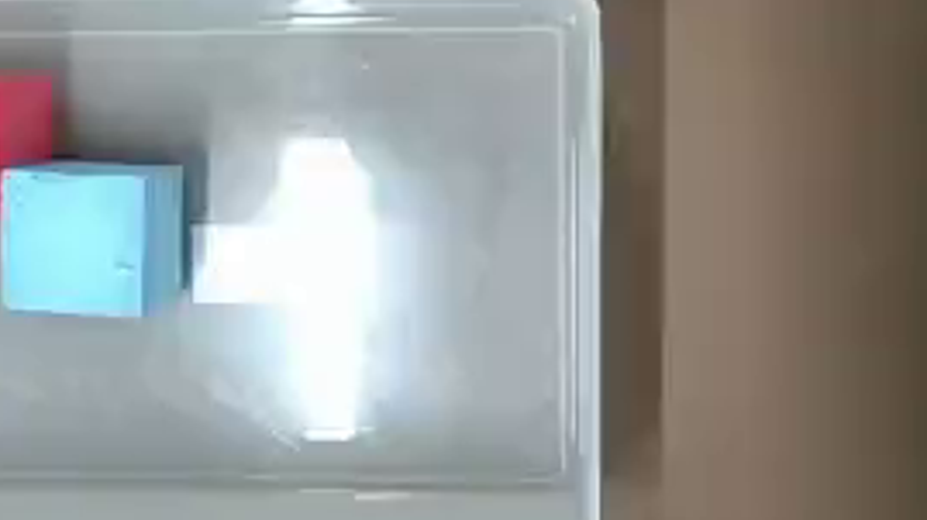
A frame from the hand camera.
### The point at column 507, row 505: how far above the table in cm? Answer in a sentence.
It's 1.5 centimeters up.

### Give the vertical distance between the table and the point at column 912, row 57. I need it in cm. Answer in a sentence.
Its height is 0.0 centimeters.

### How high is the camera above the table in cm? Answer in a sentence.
The camera is at 60.2 centimeters.

